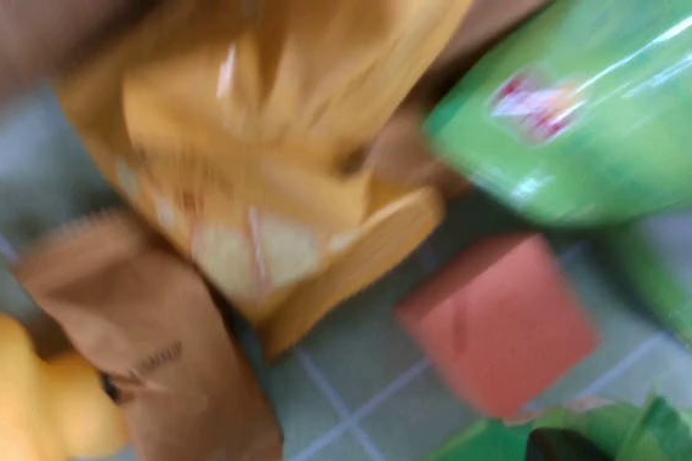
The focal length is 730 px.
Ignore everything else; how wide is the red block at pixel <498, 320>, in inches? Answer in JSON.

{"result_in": 1.7}

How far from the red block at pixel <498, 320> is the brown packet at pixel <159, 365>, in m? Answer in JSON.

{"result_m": 0.095}

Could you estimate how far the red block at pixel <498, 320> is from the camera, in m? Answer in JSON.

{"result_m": 0.207}

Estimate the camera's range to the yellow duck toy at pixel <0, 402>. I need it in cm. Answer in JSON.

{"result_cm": 18.7}

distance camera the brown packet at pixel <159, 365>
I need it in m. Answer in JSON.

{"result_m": 0.191}

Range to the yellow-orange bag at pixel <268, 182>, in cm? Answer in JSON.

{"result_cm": 18.0}

